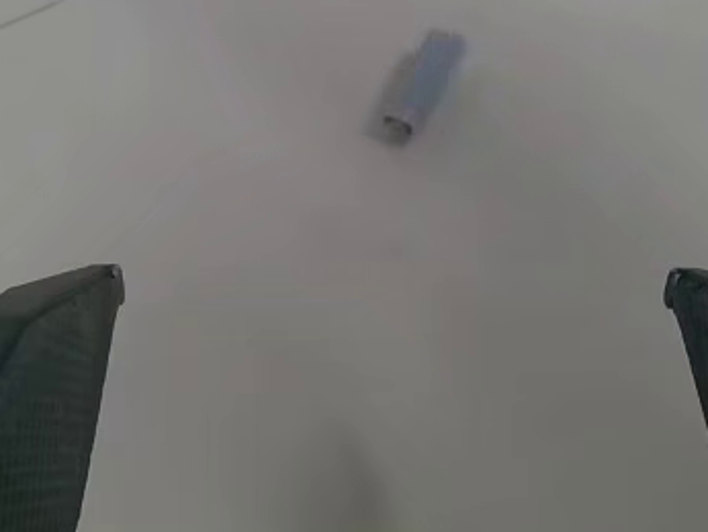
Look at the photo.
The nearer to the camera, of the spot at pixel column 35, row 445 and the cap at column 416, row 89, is the spot at pixel column 35, row 445.
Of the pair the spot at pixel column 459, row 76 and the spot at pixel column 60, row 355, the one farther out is the spot at pixel column 459, row 76.
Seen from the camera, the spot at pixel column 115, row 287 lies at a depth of 9.8 centimetres.
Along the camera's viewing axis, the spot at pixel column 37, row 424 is 7.3 centimetres out.
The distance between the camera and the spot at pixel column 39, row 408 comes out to 7.3 centimetres.
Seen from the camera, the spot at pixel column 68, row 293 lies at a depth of 8.4 centimetres.
